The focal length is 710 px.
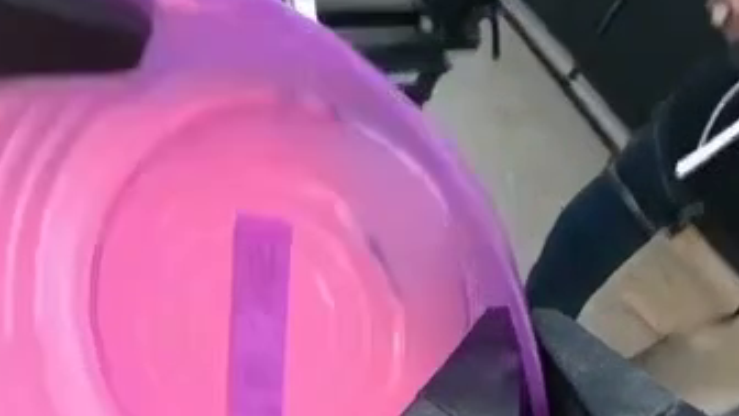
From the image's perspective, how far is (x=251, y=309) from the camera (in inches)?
5.60

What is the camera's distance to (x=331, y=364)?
0.139m

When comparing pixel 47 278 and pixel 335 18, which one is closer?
pixel 47 278

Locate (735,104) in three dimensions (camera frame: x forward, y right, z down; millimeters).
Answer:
(596, 324, -92)

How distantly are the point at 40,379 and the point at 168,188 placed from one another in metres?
0.047

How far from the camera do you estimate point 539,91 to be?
2.478 metres

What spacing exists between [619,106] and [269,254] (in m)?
2.460

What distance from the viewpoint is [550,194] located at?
2130mm

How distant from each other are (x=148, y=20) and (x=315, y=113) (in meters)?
0.029

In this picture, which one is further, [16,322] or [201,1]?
[16,322]

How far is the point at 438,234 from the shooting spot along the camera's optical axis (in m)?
0.119

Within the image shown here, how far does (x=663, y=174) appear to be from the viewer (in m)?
0.666

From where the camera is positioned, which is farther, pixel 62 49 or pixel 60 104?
pixel 60 104

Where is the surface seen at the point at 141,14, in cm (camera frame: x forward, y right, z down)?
(11.0, -3.3, -2.8)

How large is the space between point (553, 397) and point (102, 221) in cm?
9.6

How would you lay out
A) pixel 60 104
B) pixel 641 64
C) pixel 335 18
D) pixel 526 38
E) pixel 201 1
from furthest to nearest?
pixel 526 38, pixel 641 64, pixel 335 18, pixel 60 104, pixel 201 1

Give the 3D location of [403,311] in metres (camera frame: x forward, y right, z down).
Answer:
(0.130, 0.007, 0.019)

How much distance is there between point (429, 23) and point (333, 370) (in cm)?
73.4

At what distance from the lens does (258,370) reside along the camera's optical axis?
144 millimetres

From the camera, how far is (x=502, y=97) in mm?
2367

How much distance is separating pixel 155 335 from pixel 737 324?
0.640m

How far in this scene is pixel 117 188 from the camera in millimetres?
141

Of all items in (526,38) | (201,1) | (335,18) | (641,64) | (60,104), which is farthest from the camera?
(526,38)
